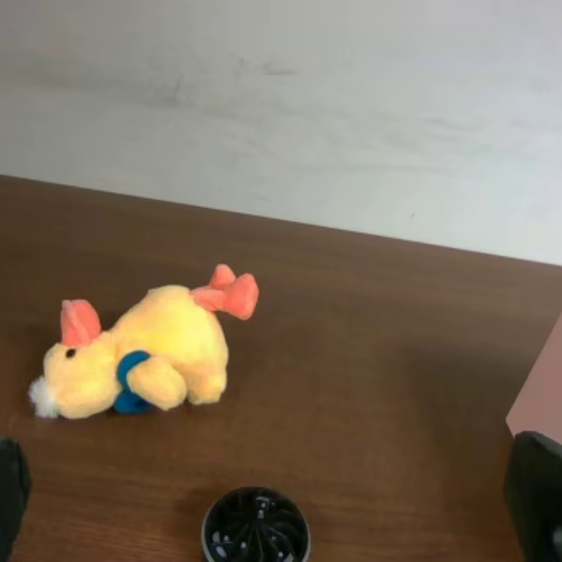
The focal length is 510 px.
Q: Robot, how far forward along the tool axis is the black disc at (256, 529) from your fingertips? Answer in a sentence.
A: The along-axis distance from the fingertips to the black disc at (256, 529) works out to 9.1 cm.
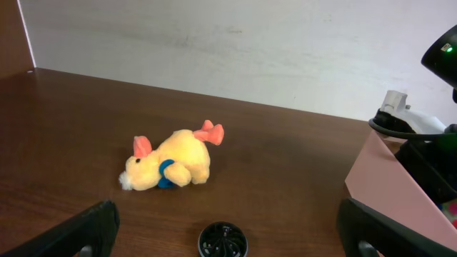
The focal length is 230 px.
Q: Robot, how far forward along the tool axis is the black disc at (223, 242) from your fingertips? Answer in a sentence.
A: The along-axis distance from the fingertips to the black disc at (223, 242) works out to 9.1 cm.
